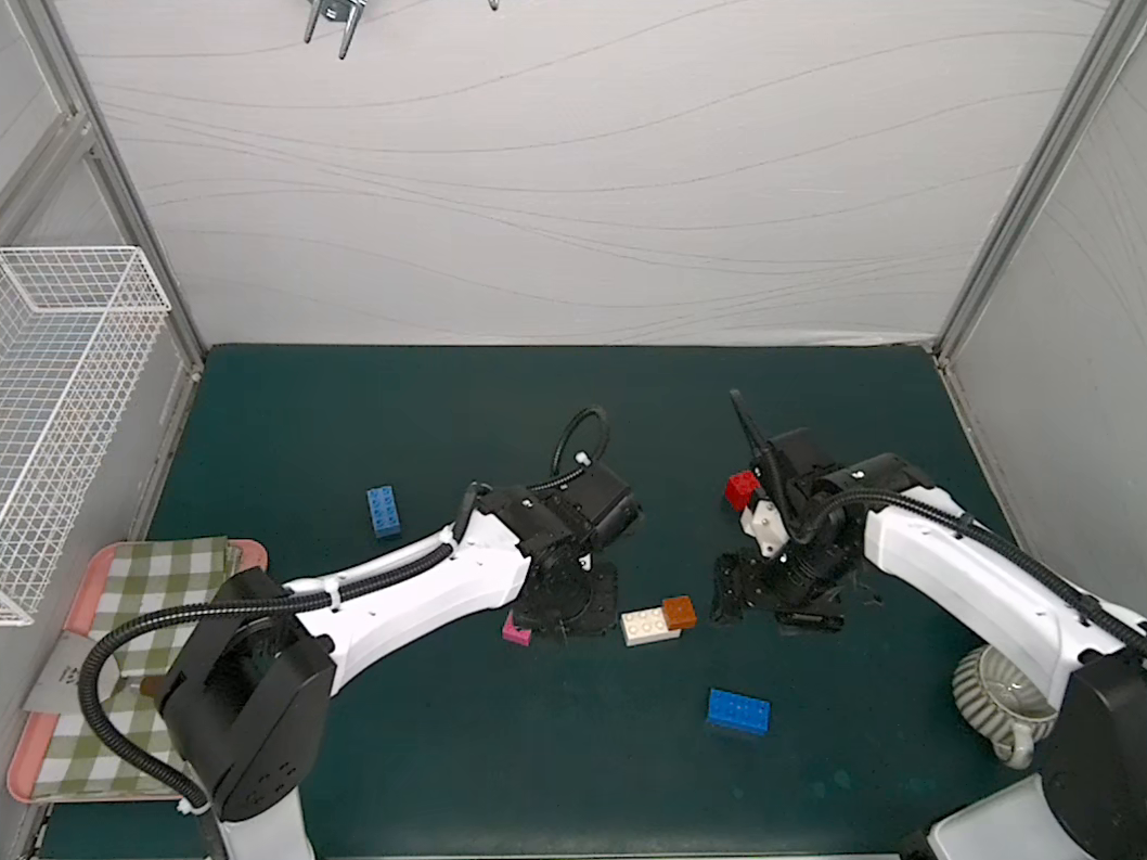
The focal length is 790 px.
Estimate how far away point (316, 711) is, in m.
0.46
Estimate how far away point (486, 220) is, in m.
1.11
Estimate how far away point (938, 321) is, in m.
1.25
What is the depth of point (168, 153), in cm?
99.8
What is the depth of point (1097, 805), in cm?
45.9
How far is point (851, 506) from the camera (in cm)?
61.0
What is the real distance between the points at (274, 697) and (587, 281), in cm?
84.7
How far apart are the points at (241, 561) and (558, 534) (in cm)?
55.0
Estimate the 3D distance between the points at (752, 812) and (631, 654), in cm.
20.4
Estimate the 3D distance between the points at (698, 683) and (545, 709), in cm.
17.6
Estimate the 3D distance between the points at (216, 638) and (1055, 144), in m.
1.09
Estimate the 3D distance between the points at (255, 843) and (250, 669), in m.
0.14
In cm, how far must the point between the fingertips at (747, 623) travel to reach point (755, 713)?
10.2
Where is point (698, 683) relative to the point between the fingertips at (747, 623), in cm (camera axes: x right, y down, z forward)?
-4.2, 8.2, 5.3
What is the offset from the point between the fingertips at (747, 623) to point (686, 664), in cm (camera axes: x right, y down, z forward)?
-5.2, 6.6, 7.1
